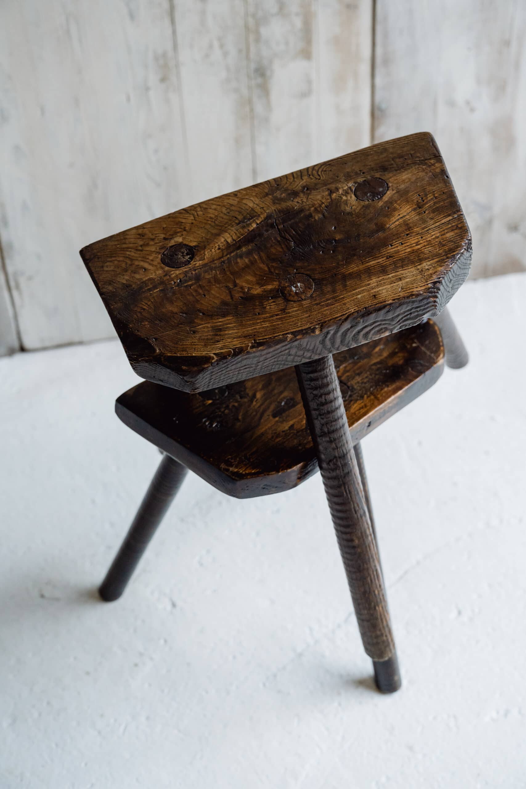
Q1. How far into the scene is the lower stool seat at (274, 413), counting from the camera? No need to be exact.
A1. Around 46 inches.

